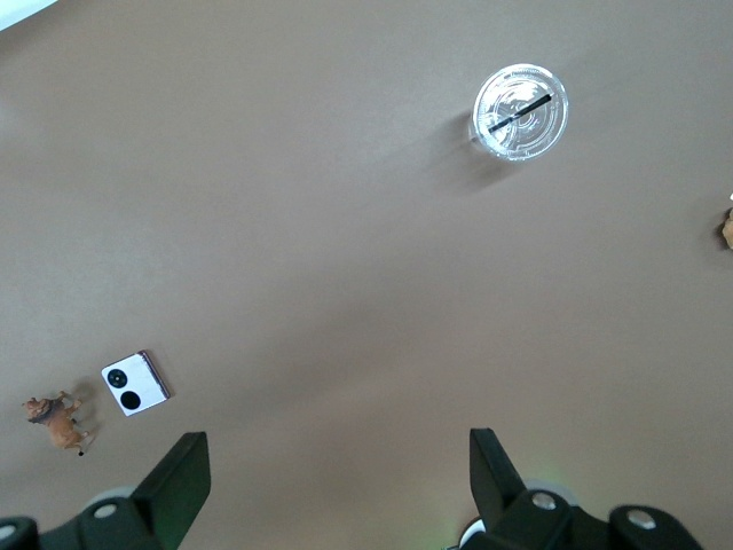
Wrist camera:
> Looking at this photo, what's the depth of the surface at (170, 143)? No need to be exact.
It's about 618 mm away.
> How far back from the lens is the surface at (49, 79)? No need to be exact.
Close to 607 mm.
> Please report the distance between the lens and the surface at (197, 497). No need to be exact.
It's about 138 mm away.
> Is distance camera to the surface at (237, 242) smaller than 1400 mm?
yes
